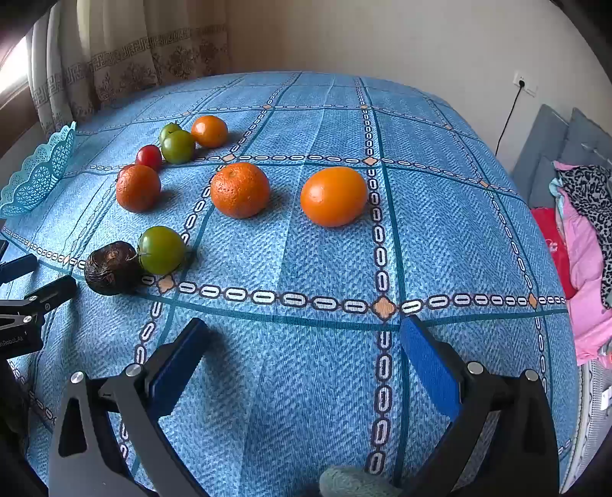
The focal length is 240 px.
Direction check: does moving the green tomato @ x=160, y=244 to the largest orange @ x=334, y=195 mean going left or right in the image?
Right
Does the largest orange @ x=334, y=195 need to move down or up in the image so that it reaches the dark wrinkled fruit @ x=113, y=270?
Down
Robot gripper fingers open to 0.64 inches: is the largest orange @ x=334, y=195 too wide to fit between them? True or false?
True
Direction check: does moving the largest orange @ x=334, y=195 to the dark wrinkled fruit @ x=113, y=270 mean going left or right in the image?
Left
